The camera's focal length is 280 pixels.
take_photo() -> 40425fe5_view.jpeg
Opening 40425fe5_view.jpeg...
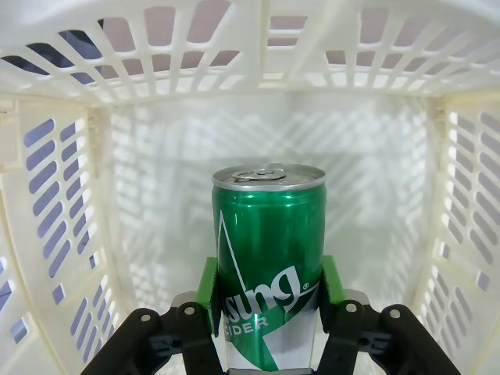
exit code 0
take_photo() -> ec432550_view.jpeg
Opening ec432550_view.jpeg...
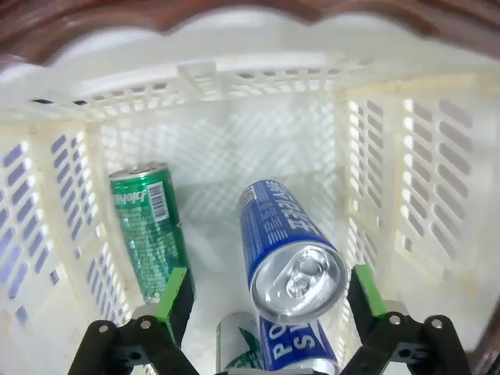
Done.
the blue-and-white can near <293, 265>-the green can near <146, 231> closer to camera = the blue-and-white can
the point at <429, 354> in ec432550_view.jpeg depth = 0.074m
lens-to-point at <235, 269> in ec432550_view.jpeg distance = 0.278m
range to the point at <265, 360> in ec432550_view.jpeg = 0.179m
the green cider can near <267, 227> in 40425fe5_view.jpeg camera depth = 0.109m
